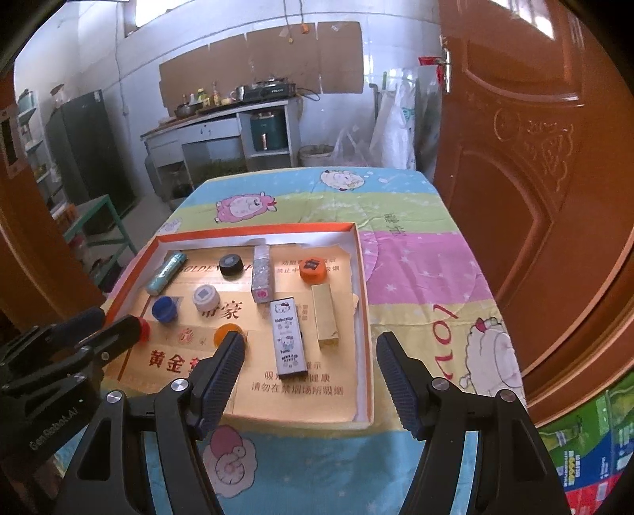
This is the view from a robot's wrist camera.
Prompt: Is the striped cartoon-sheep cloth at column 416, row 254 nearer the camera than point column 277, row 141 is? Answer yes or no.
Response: yes

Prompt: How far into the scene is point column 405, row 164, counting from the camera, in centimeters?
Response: 120.3 cm

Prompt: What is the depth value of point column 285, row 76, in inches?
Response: 57.9 in

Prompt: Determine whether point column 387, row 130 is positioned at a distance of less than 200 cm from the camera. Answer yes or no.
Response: yes

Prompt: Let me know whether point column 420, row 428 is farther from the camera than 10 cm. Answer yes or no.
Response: no

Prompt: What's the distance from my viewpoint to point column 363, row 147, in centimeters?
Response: 131.8 cm

